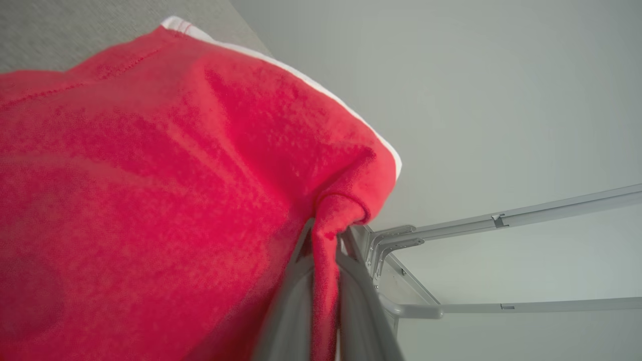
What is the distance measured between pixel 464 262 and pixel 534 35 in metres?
0.736

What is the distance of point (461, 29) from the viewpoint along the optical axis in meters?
0.460

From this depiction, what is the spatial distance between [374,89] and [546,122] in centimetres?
38.8

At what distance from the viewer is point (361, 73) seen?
57.2 cm

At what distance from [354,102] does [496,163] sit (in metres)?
0.404

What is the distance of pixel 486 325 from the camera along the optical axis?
72.3 cm

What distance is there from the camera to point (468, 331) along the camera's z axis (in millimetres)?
734

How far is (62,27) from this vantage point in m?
0.134

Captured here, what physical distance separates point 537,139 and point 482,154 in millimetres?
117

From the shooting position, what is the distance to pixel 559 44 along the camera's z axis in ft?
1.412

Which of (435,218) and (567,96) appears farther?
(435,218)

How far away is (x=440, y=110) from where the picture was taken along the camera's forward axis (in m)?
0.583

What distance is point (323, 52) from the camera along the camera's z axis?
0.560 m

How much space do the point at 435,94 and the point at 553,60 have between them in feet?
0.709

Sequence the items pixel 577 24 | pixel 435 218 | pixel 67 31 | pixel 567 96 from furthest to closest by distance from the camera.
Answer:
pixel 435 218 → pixel 567 96 → pixel 577 24 → pixel 67 31

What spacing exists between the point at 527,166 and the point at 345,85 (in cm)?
50.6

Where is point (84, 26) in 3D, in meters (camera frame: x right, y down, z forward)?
(-0.144, -0.106, 0.143)

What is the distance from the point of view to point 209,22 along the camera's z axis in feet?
0.760

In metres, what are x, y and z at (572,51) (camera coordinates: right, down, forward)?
(0.467, -0.275, 0.431)

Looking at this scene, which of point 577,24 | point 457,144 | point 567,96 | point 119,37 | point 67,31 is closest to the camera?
point 67,31

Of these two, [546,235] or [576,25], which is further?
[546,235]

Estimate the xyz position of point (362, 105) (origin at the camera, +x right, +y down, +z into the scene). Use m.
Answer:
(0.107, -0.240, 0.626)

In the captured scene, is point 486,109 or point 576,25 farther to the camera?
point 486,109
